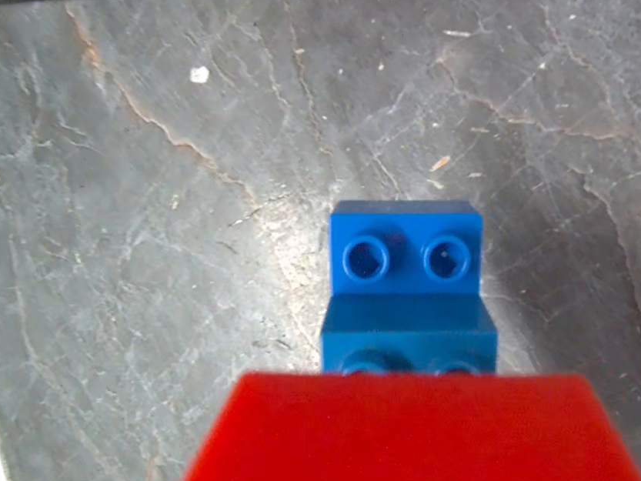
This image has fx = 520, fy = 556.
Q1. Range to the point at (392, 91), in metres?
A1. ~0.177m

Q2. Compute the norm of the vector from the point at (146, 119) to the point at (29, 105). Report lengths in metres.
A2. ~0.064m

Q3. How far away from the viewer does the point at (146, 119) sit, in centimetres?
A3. ~22.2cm

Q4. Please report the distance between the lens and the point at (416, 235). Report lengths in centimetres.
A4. ~10.5cm

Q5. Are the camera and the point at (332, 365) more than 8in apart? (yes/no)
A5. No

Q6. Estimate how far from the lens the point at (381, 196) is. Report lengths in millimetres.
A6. ~176mm

